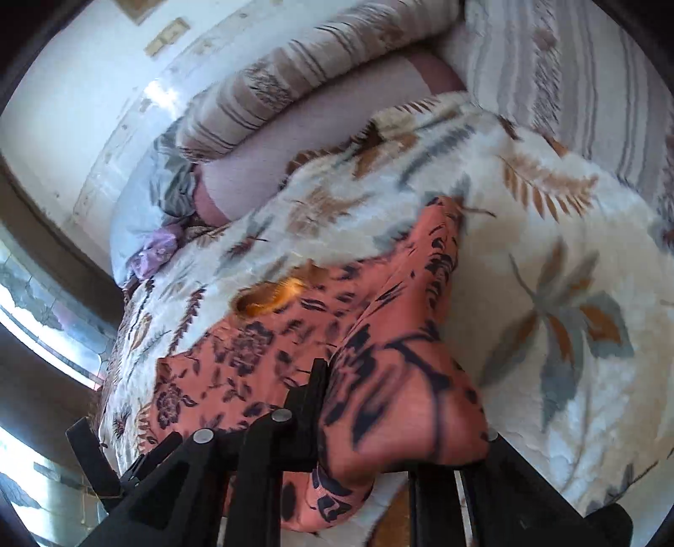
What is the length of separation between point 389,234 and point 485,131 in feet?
0.94

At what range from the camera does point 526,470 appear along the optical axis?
47 millimetres

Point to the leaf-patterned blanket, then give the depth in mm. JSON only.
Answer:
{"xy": [547, 252], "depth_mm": 187}

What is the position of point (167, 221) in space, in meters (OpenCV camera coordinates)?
(-0.518, -0.225, 0.620)

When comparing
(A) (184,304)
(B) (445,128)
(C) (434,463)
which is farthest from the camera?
(A) (184,304)

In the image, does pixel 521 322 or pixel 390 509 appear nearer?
pixel 390 509

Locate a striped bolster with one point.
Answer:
(294, 71)

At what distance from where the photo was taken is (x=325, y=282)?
29.2 centimetres

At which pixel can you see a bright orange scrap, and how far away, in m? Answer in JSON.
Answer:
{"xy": [269, 294], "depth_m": 0.334}

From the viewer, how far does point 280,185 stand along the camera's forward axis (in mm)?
587

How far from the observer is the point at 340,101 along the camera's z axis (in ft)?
1.53

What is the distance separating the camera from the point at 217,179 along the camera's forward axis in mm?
580

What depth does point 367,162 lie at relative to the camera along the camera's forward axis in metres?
0.45

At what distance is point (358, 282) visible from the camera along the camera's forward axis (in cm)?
26.9

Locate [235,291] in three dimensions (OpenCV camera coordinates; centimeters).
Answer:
(-17.9, -0.9, 41.0)

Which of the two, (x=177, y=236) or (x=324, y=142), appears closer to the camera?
(x=324, y=142)

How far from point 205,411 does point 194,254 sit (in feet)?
1.66

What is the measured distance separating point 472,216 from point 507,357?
163mm

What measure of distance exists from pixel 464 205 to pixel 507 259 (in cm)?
9.3

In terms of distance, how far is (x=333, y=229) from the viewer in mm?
371
